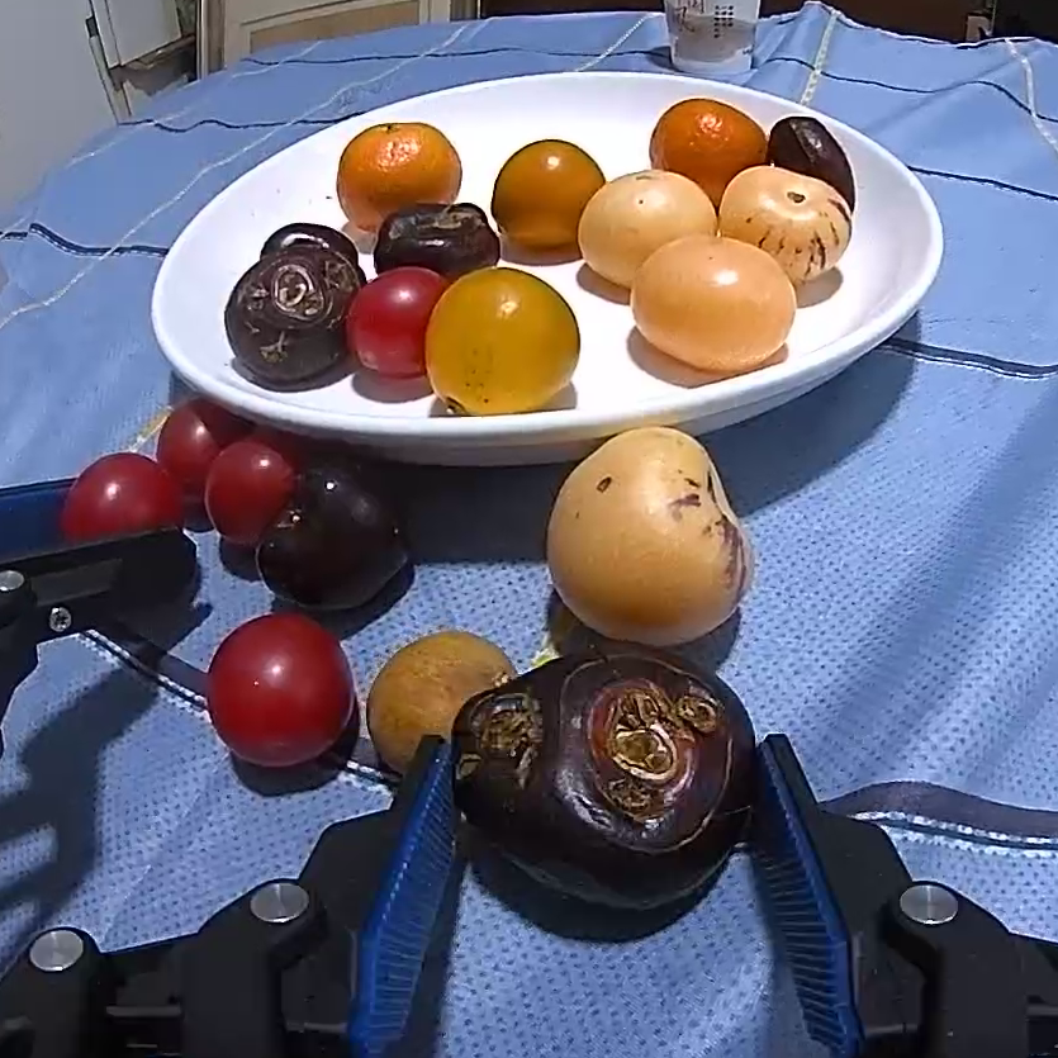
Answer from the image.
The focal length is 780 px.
In the wrist camera image, does the pale round fruit @ (641, 212) need to be moved right or left to be at the orange @ (395, 166)?
Left.
Seen from the wrist camera, is moving the dark fruit @ (606, 772) toward the orange @ (395, 166) a move to the right or to the left?
Left.
At a 0.027 m opening, is the dark fruit @ (606, 772) too wide for the gripper fingers?
Yes.
right or left: where does the white plate @ (606, 114) have to go to get to the orange @ (395, 166)?
Left.
Suppose the orange @ (395, 166) doesn't move. Would the dark fruit @ (606, 772) have to travel farther from the camera or closer to the camera to reach it?
Farther.
